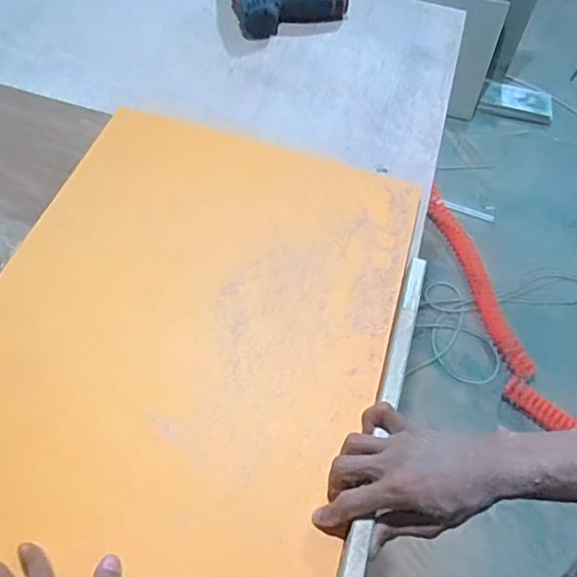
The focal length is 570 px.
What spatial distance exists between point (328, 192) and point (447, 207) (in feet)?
3.547

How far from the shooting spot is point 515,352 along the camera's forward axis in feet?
4.878

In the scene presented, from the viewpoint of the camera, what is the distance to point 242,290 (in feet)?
2.085

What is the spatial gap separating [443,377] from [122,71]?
1040 millimetres

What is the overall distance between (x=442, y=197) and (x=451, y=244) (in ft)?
0.546

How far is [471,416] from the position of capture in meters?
1.410

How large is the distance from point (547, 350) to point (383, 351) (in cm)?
105.9

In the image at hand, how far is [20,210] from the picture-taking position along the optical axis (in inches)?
27.72

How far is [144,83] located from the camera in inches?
33.06

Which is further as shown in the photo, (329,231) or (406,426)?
(329,231)

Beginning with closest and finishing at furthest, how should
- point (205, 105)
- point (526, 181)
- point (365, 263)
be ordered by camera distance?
point (365, 263)
point (205, 105)
point (526, 181)

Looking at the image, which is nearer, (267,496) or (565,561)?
(267,496)

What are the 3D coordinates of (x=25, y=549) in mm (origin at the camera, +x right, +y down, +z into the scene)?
(-219, 216, 496)

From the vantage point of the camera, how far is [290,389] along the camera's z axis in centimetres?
58.1

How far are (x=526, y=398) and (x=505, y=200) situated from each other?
629mm

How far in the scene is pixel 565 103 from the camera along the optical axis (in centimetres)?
196.6

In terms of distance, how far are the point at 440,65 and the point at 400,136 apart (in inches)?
6.68

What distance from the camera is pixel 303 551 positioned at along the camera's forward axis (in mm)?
528

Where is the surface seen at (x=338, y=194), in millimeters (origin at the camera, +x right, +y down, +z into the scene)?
(64, -121, 729)

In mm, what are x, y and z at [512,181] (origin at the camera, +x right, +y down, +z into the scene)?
(705, -339, 1778)

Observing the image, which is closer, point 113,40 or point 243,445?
point 243,445

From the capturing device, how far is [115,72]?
849 mm

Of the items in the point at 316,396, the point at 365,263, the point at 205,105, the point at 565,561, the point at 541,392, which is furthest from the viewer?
the point at 541,392
